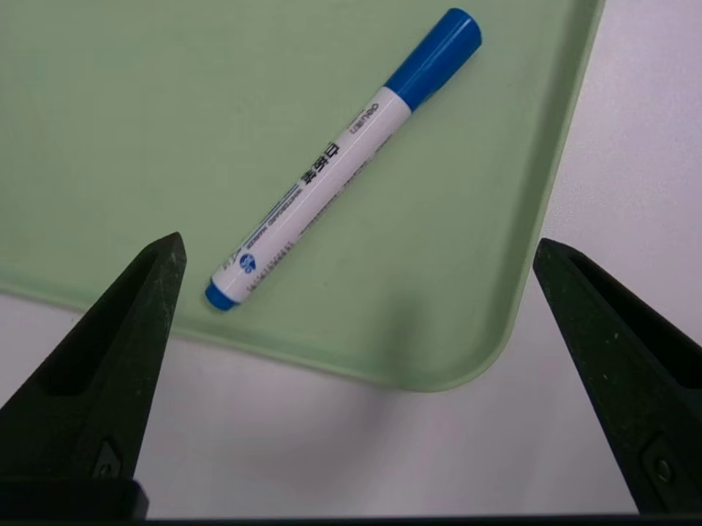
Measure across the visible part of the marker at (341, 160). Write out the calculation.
Actual span ≈ 1.5 cm
Endpoints: (327, 148), (356, 174)
Span in pixels = √((356 − 327)² + (174 − 148)²) = 39 px
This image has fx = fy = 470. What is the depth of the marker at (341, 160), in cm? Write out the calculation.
Distance from the camera = focal length × actual span ÷ span in pixels = 470 × 1.5 ÷ 39 = 18.1 cm
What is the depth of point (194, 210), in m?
0.197
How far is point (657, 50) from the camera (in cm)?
18.1
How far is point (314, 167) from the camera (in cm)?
18.0
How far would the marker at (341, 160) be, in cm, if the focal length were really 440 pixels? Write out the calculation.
Distance from the camera = focal length × actual span ÷ span in pixels = 440 × 1.5 ÷ 39 = 16.9 cm
